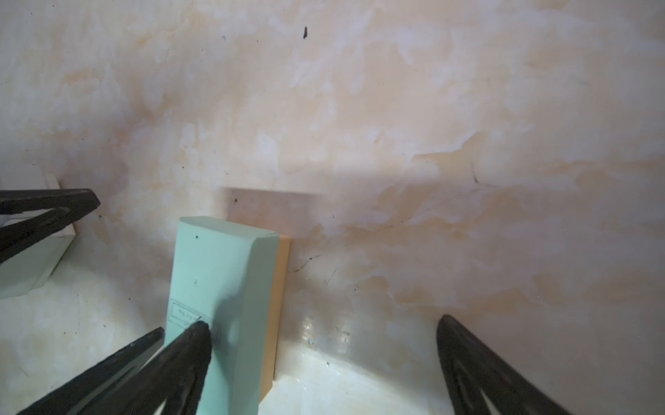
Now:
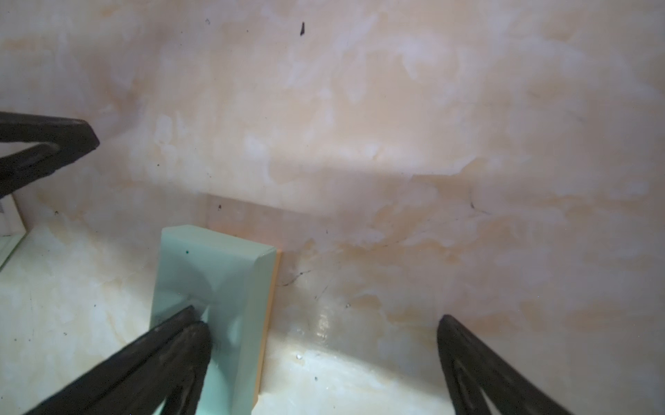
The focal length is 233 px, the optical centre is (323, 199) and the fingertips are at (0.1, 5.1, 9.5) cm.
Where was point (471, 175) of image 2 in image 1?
[472, 150]
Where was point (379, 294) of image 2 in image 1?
[386, 275]
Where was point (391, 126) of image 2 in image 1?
[390, 110]
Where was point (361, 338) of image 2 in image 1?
[371, 321]
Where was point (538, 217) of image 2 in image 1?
[547, 186]
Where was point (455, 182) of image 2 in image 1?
[457, 158]
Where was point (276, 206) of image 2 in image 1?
[285, 195]
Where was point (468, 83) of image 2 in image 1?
[464, 61]
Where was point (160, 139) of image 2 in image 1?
[185, 144]
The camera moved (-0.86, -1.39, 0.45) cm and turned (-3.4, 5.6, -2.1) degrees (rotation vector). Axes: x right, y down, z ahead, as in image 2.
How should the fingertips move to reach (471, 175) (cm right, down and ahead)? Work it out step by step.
Match in image 1: (472, 150)
Lens distortion: small
With the camera's turn undone = (472, 150) rotated by (3.4, -5.6, 2.1) degrees = (445, 143)
Disparity in y = 143 - 175 = -32 px
Pixels from centre = 143 - 199 = -56 px
Depth = (focal length * move down - pixels from centre * move ahead) / disparity = (233 * (-1.39) - (-56) * 0.45) / (-32) = (-323.87 - (-25.2)) / (-32) = -298.67 / (-32) = 9.3 cm
Right of the camera = (x - centre x) * depth / focal length = (471 - 323) * 9.3 / 233 = 5.9 cm
Down from the camera = (y - centre y) * depth / focal length = (175 - 199) * 9.3 / 233 = -1.0 cm
Offset = (right, down, depth) - fingertips = (5.9, -1.0, 9.3) - (0.1, 5.1, 9.5) = (5.8, -6.1, -0.2) cm
Between the fingers? no
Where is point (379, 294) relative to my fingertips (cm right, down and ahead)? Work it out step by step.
Match in image 1: (386, 275)
Lens distortion: small
With the camera's turn undone = (386, 275) rotated by (3.4, -5.6, 2.1) degrees = (359, 260)
Disparity in y = 260 - 294 = -34 px
Pixels from centre = 260 - 199 = 61 px
Depth = (focal length * move down - pixels from centre * move ahead) / disparity = (233 * (-1.39) - 61 * 0.45) / (-34) = (-323.87 - 27.45) / (-34) = -351.32 / (-34) = 10.3 cm
Right of the camera: about 2.5 cm
Down from the camera: about 3.9 cm
Offset = (right, down, depth) - fingertips = (2.5, 3.9, 10.3) - (0.1, 5.1, 9.5) = (2.4, -1.2, 0.8) cm
Between the fingers? maybe
